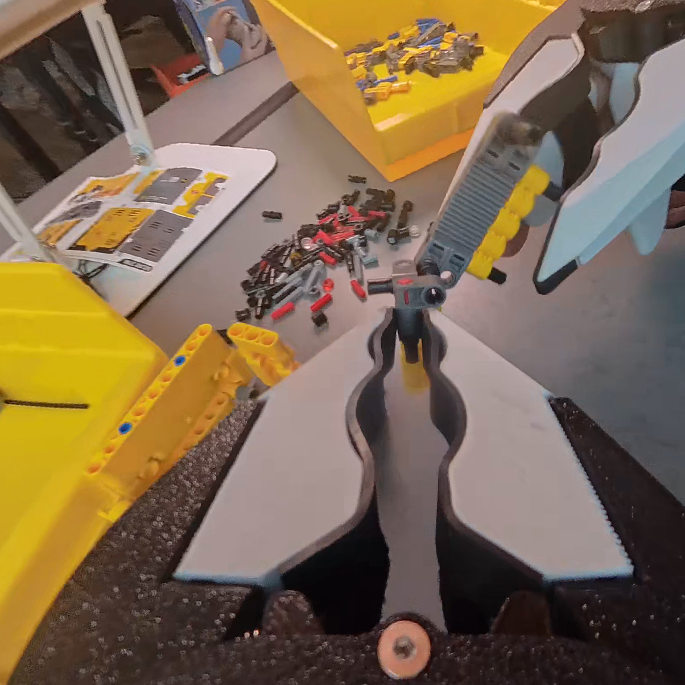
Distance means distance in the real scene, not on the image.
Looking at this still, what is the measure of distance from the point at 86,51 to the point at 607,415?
238.3 centimetres

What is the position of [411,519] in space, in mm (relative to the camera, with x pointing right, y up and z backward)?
(33, -80, -200)

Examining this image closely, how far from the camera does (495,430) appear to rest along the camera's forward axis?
0.276ft

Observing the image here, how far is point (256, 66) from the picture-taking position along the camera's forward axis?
61.6 centimetres

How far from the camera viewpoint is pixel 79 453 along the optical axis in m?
0.218

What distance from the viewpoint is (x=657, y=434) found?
18.3 centimetres

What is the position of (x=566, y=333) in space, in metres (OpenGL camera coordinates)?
(0.123, 0.005, -0.232)

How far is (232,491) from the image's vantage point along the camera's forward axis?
79 mm

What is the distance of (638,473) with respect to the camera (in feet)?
0.233

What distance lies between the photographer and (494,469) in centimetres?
7.6

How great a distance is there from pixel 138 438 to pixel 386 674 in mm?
162

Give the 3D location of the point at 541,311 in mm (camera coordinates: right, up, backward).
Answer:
(116, 17, -246)

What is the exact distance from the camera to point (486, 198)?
5.43 inches

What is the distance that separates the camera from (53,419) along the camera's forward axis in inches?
12.31
